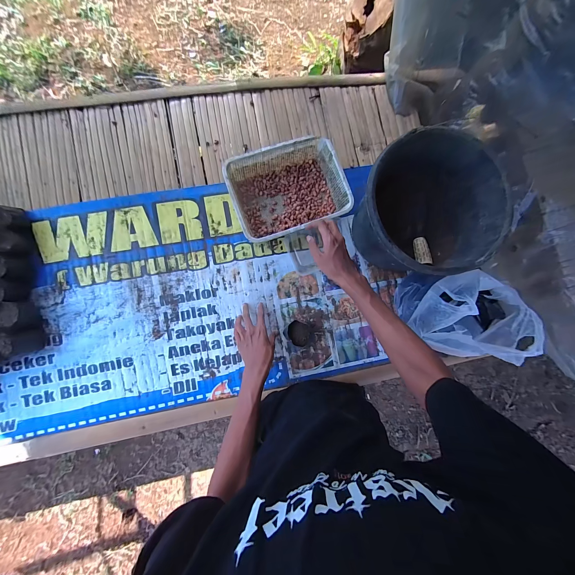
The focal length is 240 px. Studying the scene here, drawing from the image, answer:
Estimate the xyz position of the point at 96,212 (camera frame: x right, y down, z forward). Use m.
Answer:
(-0.492, -0.193, 0.630)

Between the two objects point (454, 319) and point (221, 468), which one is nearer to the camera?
point (221, 468)

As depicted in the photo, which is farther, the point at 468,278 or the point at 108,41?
the point at 108,41

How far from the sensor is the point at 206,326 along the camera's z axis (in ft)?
2.08

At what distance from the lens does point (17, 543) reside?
110.7 cm

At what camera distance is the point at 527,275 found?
2.713ft

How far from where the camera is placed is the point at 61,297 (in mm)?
608

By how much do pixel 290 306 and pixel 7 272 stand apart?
65.4 cm

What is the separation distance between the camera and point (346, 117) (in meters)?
0.71

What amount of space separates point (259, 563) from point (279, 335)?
45.4cm

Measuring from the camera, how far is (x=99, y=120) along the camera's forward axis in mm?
644

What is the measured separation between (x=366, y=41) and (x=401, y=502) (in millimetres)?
1076

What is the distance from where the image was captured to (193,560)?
0.739 ft

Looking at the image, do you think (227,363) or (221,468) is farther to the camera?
(227,363)

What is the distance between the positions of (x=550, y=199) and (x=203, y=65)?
1.90 metres

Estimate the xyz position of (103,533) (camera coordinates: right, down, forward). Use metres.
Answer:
(-0.876, 1.170, 1.163)

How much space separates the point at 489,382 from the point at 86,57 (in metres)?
3.02

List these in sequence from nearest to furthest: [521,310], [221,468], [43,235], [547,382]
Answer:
[221,468] → [521,310] → [43,235] → [547,382]

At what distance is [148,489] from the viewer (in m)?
1.21

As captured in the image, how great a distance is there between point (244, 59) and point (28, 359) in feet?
6.07

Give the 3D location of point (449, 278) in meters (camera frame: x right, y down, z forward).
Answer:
(0.352, -0.019, 0.530)

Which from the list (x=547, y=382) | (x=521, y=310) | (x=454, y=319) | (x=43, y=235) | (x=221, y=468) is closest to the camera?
(x=221, y=468)

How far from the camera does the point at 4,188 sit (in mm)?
612
